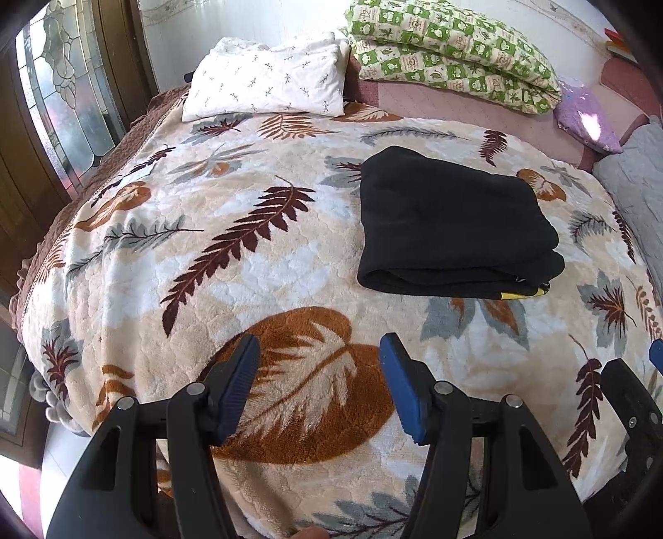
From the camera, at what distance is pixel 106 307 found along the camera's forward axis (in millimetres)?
176

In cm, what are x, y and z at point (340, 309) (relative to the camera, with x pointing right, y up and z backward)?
(1.7, -2.8, -19.2)

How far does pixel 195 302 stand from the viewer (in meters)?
0.194

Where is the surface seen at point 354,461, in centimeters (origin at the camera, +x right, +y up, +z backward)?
(2.2, -11.6, -12.3)

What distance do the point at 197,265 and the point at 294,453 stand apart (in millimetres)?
180

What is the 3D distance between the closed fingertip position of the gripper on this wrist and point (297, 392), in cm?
5.0

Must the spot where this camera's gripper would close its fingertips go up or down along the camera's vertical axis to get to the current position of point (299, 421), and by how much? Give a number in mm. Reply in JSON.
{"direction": "down", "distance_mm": 58}

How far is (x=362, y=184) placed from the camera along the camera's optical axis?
0.235 m

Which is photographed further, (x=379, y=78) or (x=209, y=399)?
(x=379, y=78)

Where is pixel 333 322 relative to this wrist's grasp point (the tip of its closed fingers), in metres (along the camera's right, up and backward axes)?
(0.011, -0.002, -0.054)

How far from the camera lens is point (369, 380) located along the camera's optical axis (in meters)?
0.155

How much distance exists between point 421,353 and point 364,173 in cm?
17.2

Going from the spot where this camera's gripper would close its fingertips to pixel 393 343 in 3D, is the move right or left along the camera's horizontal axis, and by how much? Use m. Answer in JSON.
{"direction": "right", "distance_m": 0.033}

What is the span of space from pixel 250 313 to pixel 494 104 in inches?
26.39

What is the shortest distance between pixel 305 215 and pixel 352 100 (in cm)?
43.2

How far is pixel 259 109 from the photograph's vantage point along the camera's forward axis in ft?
1.504

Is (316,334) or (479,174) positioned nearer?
(316,334)

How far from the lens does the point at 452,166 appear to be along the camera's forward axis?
0.672ft

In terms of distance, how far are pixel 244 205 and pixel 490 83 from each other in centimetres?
55.5

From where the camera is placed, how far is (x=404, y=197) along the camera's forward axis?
20.2cm

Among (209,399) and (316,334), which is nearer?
(209,399)

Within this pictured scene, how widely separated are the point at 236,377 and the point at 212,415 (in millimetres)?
20

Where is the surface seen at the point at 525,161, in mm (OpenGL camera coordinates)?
(442, 236, -374)

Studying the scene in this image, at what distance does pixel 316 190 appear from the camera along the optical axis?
29.3 centimetres

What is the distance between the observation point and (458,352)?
0.537 ft

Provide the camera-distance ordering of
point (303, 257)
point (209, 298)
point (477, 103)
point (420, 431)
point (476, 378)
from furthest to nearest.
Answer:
1. point (477, 103)
2. point (303, 257)
3. point (209, 298)
4. point (476, 378)
5. point (420, 431)

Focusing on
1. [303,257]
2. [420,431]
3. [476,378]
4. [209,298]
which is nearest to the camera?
[420,431]
